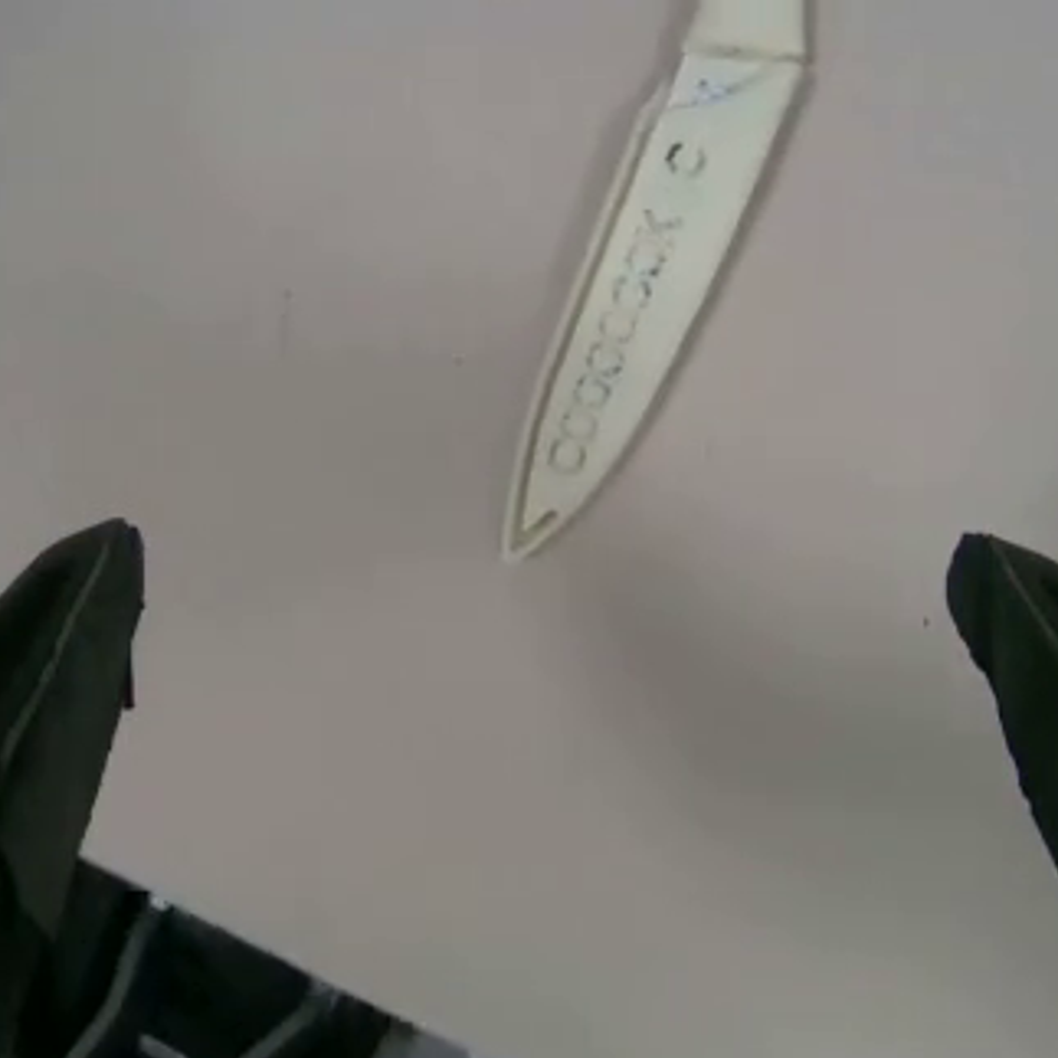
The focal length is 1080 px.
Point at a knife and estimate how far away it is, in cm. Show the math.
Pixel: (650, 296)
Edges: (587, 249), (708, 300)
Apparent span = √((708 − 587)² + (300 − 249)²) = 131 px
Real span ≈ 2.6 cm
Distance from the camera = focal length × real span ÷ apparent span = 1080 × 2.6 ÷ 131 = 21.4 cm
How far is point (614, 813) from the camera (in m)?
0.219
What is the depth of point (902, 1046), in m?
0.213
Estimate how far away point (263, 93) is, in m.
0.224
